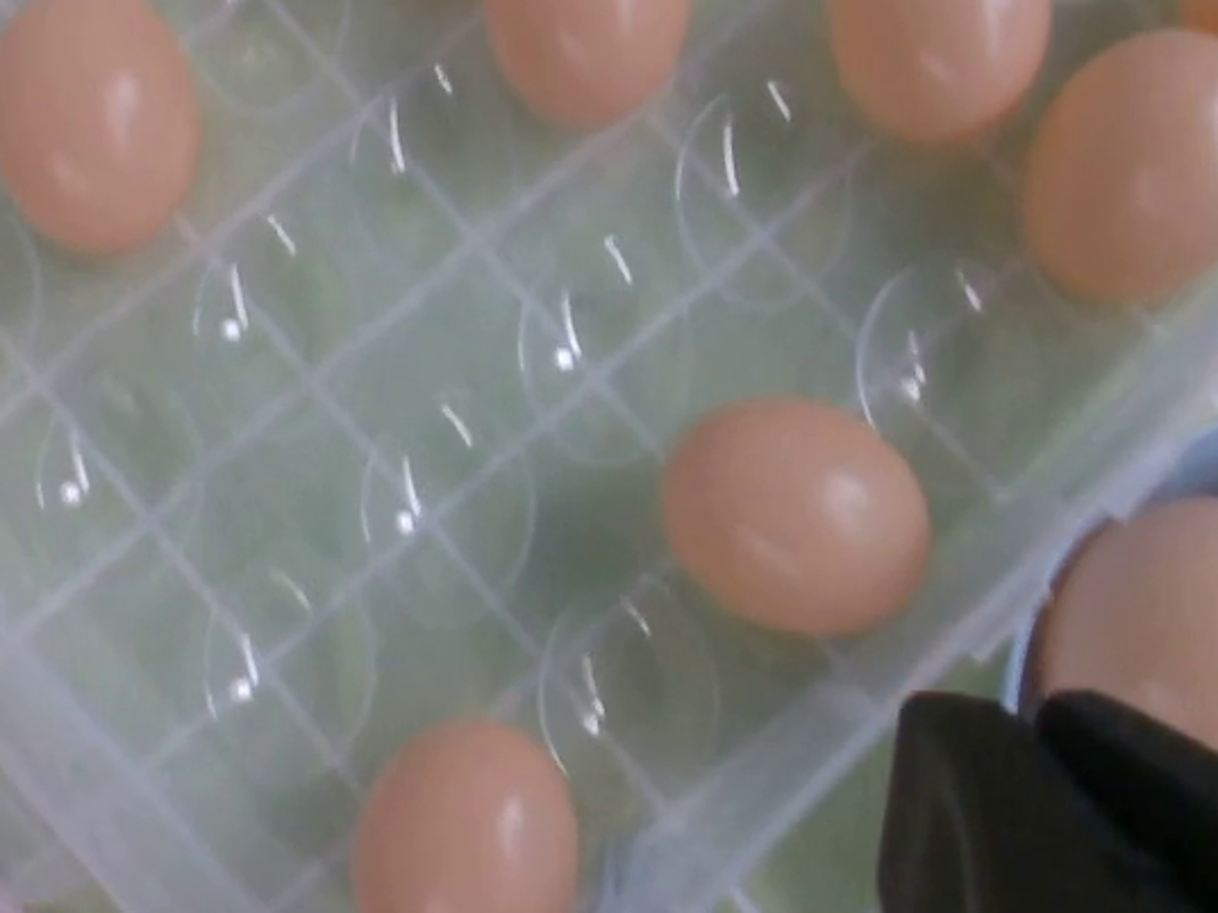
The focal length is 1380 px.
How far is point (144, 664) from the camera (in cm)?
31.3
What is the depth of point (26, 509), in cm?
32.1
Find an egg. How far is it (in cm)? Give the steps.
Location: (796, 514)
Endpoints: (702, 422), (893, 614)
Span in pixels = √((893 - 702)² + (614 - 422)²) = 271 px
Actual span ≈ 5.1 cm
Distance from the camera = focal length · actual span / span in pixels = 1380 · 5.1 / 271 = 26.0 cm
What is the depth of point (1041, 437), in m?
0.298
